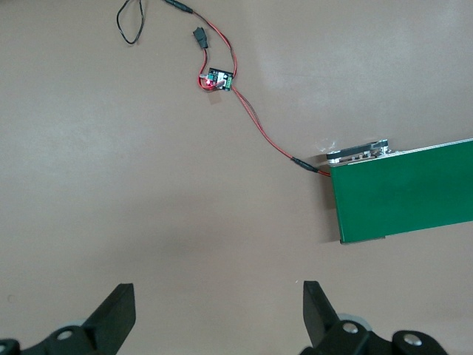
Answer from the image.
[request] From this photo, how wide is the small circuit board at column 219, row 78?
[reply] 3.4 cm
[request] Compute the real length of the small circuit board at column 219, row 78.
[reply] 5.0 cm
